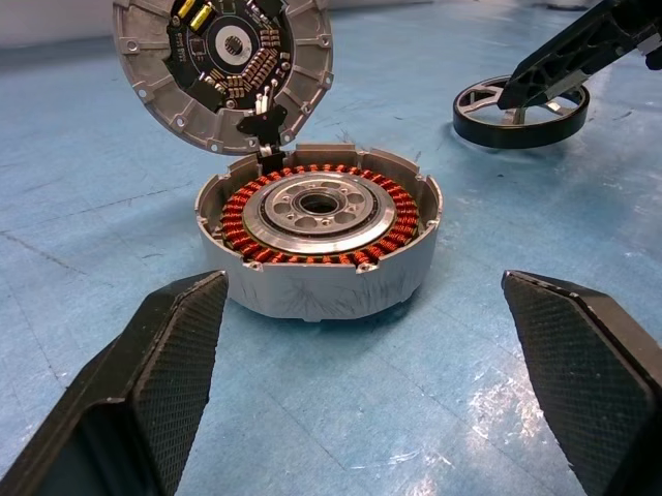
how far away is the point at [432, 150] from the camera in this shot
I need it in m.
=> 0.279
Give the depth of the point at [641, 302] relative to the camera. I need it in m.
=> 0.163
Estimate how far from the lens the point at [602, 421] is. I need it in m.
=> 0.067
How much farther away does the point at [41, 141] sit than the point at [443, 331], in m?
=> 0.136
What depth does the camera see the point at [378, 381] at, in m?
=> 0.134
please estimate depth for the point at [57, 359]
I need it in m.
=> 0.141
